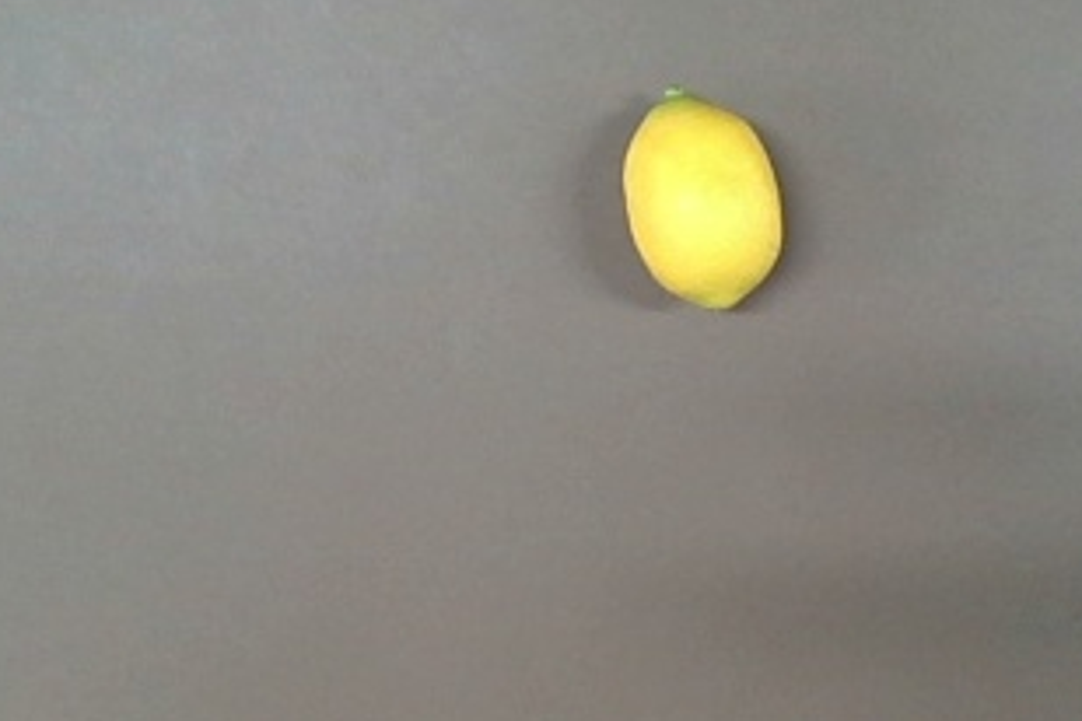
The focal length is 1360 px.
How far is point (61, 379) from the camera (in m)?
0.620
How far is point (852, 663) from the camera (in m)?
0.636
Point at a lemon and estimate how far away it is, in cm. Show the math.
Pixel: (695, 169)
Opposite edges: (703, 99), (703, 306)
Span in the image = 306 − 99 = 207 px
Real span ≈ 8.5 cm
Distance from the camera = focal length × real span / span in the image = 1360 × 8.5 / 207 = 55.8 cm
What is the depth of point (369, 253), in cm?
61.0
